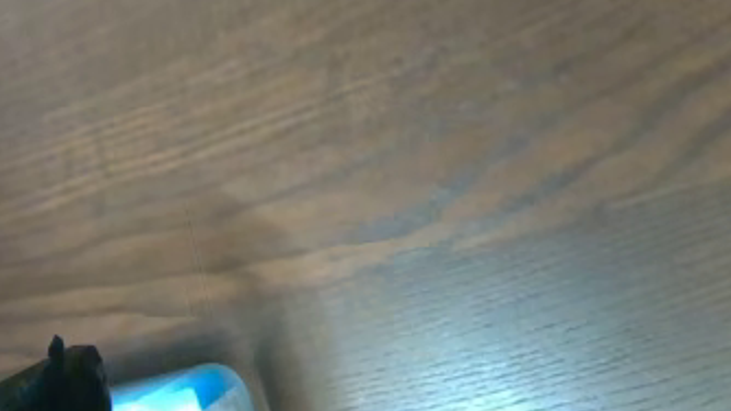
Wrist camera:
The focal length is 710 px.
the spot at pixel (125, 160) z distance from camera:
39.1 centimetres.
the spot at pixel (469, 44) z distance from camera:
31.6 centimetres.
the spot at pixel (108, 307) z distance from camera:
40.7 centimetres.
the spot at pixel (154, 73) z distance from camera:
37.8 centimetres.
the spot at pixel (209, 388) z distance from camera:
36.0 centimetres.
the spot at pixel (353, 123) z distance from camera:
34.1 centimetres.
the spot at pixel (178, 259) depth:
38.7 centimetres.
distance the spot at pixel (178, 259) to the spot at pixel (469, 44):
18.8 centimetres.
